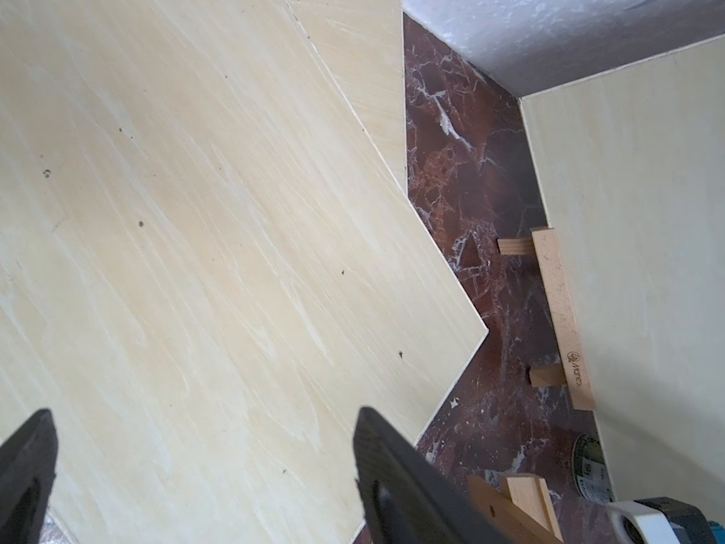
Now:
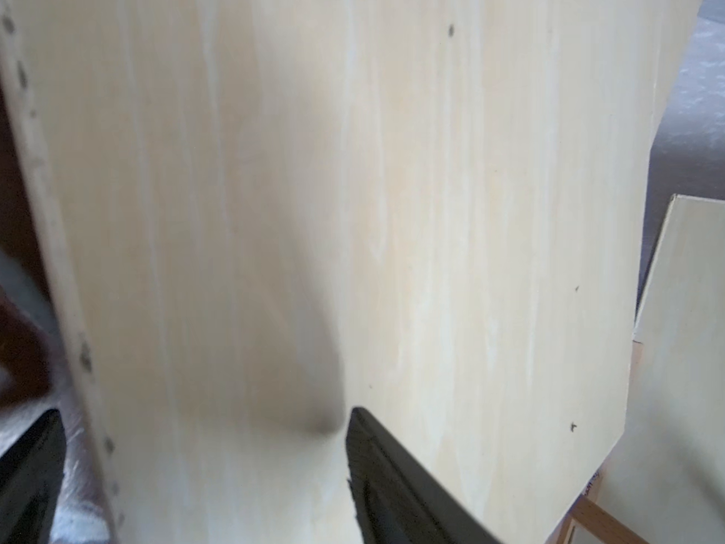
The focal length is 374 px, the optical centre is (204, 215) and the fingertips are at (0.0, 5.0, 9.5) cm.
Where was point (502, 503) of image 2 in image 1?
[337, 430]
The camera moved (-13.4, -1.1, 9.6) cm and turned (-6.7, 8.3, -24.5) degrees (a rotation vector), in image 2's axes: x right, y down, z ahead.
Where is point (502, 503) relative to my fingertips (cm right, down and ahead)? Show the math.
In image 1: (337, 430)
Lens distortion: small
Corrected for the turn = (337, 430) rotated by (6.7, -8.3, 24.5) degrees = (191, 394)
Parallax in x = 191 - 502 = -311 px
Pixels from centre = 191 - 204 = -13 px
Depth = (focal length * move right - pixels from centre * move ahead) / parallax = (374 * (-13.4) - (-13) * 9.6) / (-311) = (-5011.6 - (-124.8)) / (-311) = -4886.8 / (-311) = 15.7 cm
Right of the camera ~ 12.6 cm
Down from the camera ~ 11.4 cm
From the fingertips = (right, down, depth) - fingertips = (12.6, 11.4, 15.7) - (0.0, 5.0, 9.5) = (12.6, 6.4, 6.2) cm
Would the fingertips close on that exact spot? no
